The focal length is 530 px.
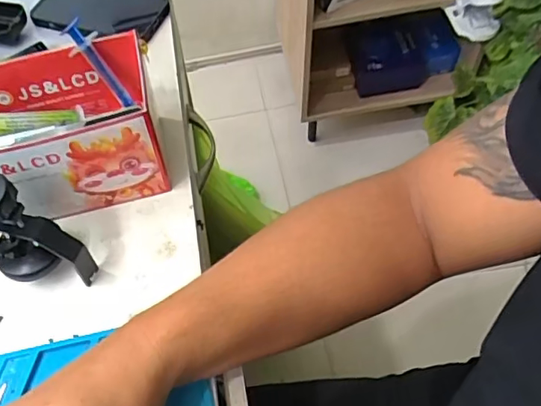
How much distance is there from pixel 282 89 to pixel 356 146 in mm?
267

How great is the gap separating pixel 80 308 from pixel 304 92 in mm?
1001

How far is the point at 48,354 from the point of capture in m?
0.36

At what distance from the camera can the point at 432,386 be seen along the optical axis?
0.54 meters

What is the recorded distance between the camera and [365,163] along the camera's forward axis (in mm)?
1486

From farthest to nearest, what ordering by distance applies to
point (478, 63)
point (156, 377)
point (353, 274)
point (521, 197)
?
point (478, 63) → point (353, 274) → point (521, 197) → point (156, 377)

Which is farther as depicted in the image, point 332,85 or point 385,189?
point 332,85

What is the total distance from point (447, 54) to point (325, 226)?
115.1 cm

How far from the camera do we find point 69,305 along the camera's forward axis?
1.289 feet

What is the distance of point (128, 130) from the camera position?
38.8 centimetres

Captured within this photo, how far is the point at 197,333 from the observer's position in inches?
12.42

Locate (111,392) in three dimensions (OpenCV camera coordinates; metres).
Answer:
(-0.088, 0.105, 0.276)

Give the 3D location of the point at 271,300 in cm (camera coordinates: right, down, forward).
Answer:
(0.0, 6.4, 34.3)

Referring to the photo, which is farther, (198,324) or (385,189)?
(385,189)

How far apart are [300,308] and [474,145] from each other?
0.487 feet

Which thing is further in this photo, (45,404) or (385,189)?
(385,189)

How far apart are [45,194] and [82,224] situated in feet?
0.14

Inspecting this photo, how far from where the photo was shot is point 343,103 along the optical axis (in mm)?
1374

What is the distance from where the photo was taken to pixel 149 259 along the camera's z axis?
41.6 centimetres

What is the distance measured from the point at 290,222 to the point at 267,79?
4.176ft

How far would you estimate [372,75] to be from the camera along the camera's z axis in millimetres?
1336

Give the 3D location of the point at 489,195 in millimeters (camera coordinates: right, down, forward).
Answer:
(129, -2, 347)

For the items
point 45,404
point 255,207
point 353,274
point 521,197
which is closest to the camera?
point 45,404
